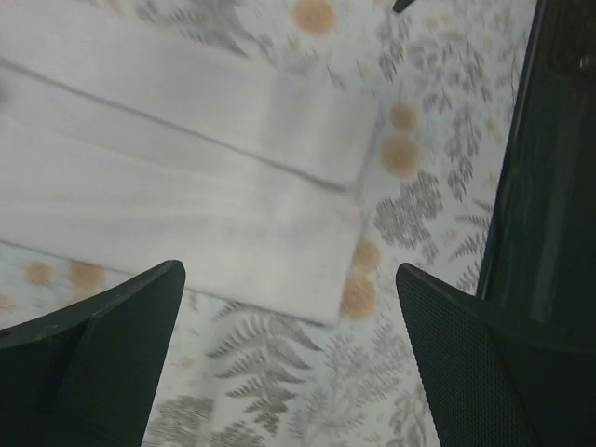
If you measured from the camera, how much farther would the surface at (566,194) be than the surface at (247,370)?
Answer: Roughly 6.5 cm.
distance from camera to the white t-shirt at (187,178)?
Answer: It's about 33.5 cm away.
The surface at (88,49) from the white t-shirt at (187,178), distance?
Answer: My estimate is 15.8 cm.
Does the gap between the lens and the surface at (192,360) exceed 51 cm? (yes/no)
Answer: No
